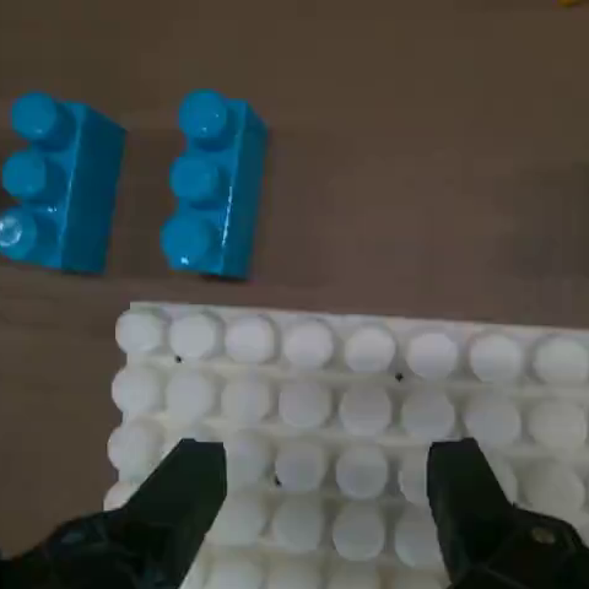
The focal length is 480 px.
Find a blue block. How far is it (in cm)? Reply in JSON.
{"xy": [63, 180], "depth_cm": 26.2}
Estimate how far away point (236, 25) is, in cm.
29.5
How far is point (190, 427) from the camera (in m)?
0.26
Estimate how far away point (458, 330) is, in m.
0.25
